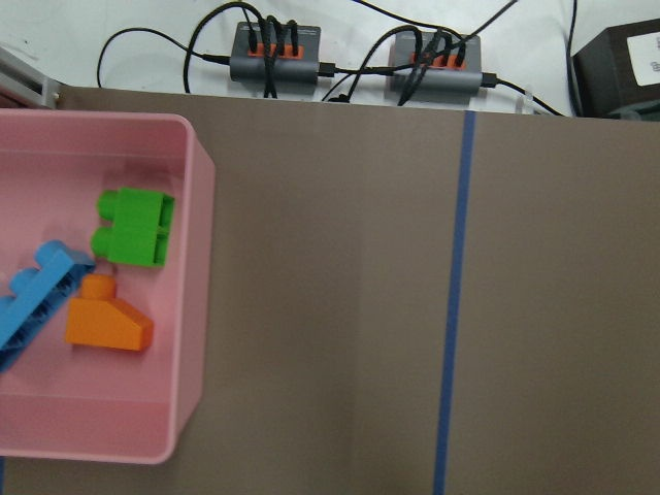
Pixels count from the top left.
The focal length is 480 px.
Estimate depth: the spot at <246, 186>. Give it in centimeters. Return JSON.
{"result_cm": 42.7}
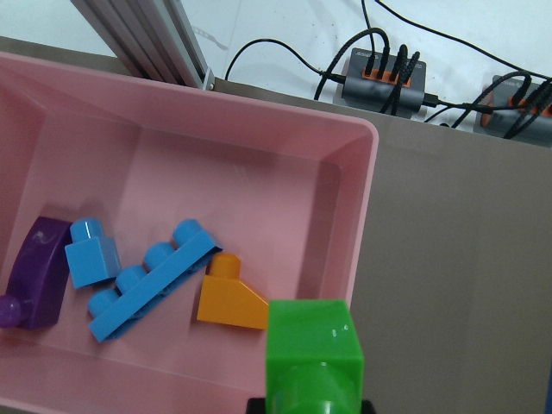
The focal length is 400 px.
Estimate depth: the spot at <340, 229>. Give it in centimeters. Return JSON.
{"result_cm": 34.3}
